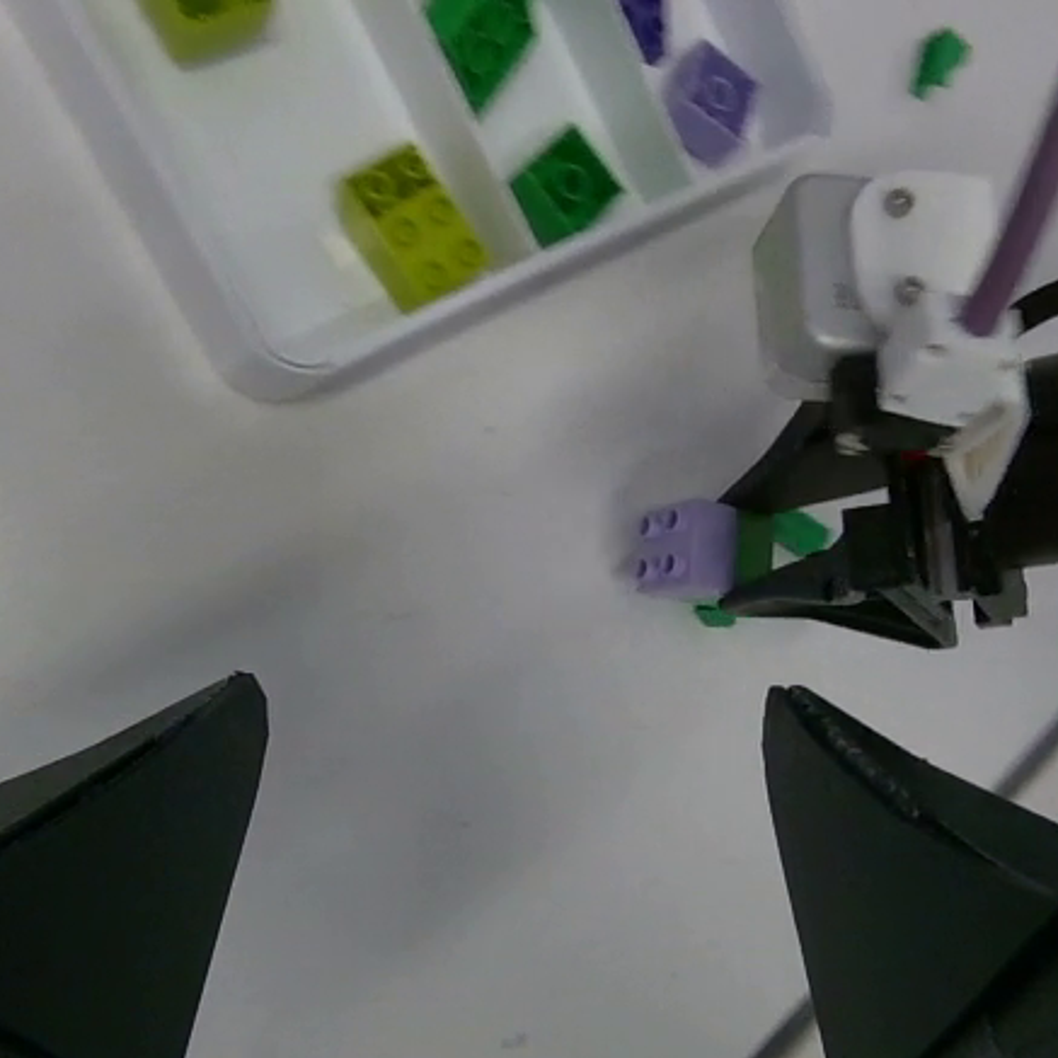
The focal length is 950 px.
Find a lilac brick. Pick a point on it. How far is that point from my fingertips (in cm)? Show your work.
Where the fingertips would meet: at (511, 699), depth ~ 14.9 cm
Lilac brick: at (710, 95), depth ~ 38.3 cm
Ahead = object depth - fingertip depth = 38.3 - 14.9 = 23.4 cm
Right of the fingertips ~ 7.2 cm
Down from the fingertips ~ -21.8 cm
Straight-line distance = sqrt(ahead**2 + right**2 + down**2) = sqrt(23.4**2 + 7.2**2 + (-21.8)**2) = 32.8 cm
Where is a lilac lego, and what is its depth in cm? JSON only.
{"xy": [645, 37], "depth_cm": 37.7}
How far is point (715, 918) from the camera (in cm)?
39.2
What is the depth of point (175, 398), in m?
0.296
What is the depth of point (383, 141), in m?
0.329
